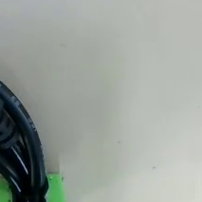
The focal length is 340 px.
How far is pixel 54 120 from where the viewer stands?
5.70 inches

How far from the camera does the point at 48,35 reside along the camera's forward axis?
131mm

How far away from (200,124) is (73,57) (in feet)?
0.241

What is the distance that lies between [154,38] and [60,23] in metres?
0.041

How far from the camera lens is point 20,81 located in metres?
0.134

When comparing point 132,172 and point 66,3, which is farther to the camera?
point 132,172

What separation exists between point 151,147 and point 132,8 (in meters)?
0.066

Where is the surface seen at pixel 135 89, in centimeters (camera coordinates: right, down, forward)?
(1.5, -0.5, 15.0)

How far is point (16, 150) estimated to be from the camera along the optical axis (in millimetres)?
133

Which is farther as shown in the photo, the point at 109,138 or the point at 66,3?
the point at 109,138

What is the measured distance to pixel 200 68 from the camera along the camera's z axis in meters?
0.156

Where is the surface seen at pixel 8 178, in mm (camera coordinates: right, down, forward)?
(-37, 32, 133)

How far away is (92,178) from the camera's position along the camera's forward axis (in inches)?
6.33

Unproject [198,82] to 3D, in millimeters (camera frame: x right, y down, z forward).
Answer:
(46, -9, 158)

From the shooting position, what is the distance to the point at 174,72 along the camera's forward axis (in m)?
0.153

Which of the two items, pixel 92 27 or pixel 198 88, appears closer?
pixel 92 27

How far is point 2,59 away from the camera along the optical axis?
129mm

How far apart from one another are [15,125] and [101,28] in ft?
0.170

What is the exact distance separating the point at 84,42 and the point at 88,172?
6.1 centimetres

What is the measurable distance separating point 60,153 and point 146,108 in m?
0.044

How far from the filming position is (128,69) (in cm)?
14.6
